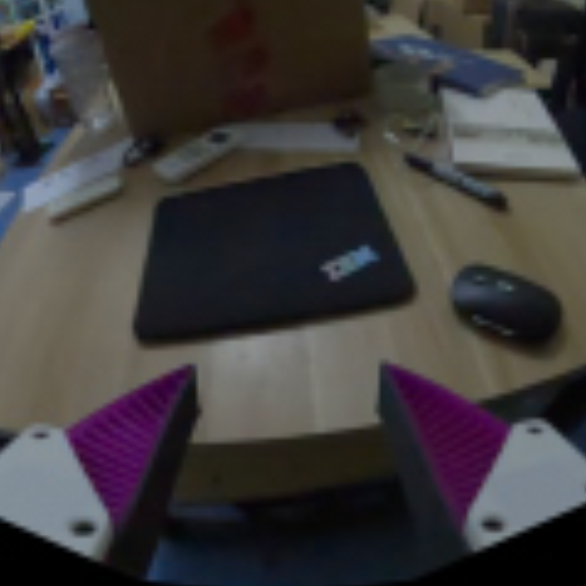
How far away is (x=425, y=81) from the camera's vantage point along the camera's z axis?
22.49 inches

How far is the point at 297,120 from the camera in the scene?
61.8 centimetres

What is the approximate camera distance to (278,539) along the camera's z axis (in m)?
0.864

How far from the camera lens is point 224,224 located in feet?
1.522

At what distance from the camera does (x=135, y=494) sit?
89mm

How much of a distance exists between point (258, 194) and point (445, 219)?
0.214 metres

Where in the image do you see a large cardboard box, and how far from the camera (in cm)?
[228,17], 51.3 cm

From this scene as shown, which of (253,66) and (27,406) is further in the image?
(253,66)

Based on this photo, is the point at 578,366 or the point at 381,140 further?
the point at 381,140

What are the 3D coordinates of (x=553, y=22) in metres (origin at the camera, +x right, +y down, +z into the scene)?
(1.139, -1.063, 1.293)

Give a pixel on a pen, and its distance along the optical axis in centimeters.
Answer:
(460,179), 45.2 centimeters

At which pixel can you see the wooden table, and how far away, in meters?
(96, 322), 0.400 meters

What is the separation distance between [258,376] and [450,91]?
532 millimetres

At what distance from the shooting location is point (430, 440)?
0.113 meters

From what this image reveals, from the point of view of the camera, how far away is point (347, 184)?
1.572 ft

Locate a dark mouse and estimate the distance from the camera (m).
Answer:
[504,302], 0.319 m

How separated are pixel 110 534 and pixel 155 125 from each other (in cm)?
65.8

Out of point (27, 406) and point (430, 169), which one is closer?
point (27, 406)

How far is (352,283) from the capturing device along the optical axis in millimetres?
386

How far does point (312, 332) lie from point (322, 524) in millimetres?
722

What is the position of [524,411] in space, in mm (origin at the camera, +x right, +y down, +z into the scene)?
(305, 173, 501)
